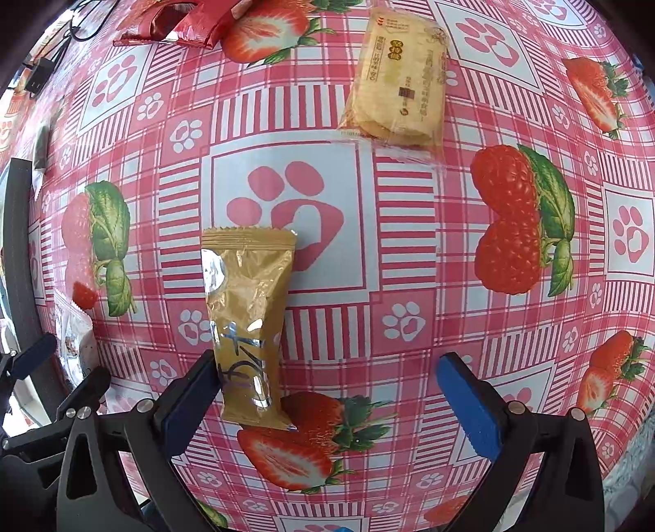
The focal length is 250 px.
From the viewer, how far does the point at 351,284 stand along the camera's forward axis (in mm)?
117

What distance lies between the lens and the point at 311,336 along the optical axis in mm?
123

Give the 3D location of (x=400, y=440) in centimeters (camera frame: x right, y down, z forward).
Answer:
(5.1, 11.5, 14.0)

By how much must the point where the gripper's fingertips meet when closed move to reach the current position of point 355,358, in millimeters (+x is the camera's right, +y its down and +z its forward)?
(14, 7, -4)

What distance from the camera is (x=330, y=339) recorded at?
124mm

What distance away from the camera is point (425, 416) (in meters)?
0.14

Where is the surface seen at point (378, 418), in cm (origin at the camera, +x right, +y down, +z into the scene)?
(3.2, 8.9, 13.5)

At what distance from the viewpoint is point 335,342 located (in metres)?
0.12

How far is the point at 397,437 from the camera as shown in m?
0.14

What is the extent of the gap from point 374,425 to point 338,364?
54mm

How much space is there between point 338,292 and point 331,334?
0.02m

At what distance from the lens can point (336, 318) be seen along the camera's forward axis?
4.76 inches

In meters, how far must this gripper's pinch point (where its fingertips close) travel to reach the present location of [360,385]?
0.03

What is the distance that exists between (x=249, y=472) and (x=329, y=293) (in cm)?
15.8

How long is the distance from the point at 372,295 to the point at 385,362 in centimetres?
4.0

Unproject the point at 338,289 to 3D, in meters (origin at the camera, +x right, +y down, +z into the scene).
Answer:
(0.005, 0.007, 0.118)

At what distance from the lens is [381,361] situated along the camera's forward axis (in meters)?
0.12

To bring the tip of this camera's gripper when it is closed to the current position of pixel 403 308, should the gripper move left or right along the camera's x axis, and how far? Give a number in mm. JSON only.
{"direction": "right", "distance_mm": 36}

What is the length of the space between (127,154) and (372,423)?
22.2cm

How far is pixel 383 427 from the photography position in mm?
137

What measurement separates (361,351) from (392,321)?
23 millimetres
